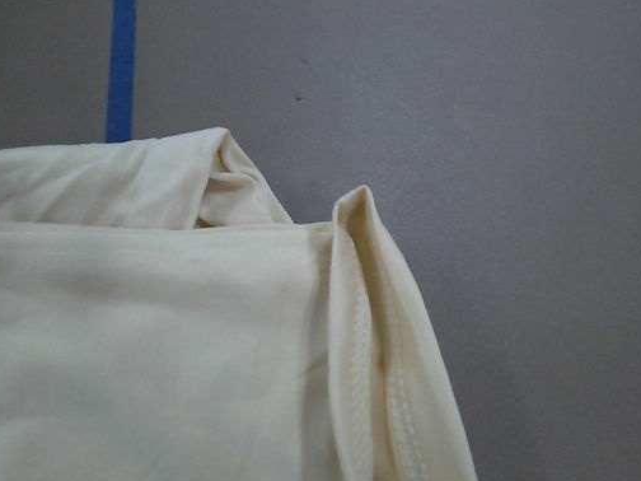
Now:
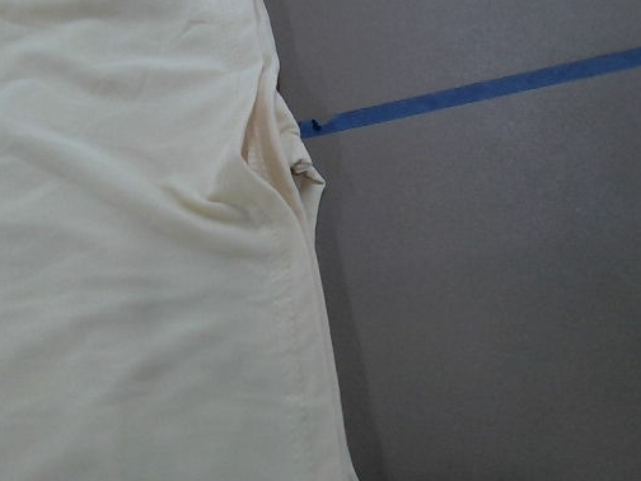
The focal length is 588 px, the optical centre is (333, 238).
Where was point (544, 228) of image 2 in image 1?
out of view
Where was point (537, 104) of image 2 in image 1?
out of view
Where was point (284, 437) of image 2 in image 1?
out of view
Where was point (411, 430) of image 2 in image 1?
out of view
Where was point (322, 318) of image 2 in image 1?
out of view
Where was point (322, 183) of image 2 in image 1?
out of view
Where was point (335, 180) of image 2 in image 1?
out of view
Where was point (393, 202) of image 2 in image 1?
out of view
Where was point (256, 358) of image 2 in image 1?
out of view
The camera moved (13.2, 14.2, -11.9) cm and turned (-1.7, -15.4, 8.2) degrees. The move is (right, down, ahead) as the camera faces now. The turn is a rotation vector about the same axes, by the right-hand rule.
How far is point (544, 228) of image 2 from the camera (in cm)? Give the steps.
Match in image 1: out of view, so can't triangulate
Depth ≈ 24.4 cm
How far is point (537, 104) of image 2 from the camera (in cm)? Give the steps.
Match in image 1: out of view, so can't triangulate
Depth ≈ 26.8 cm
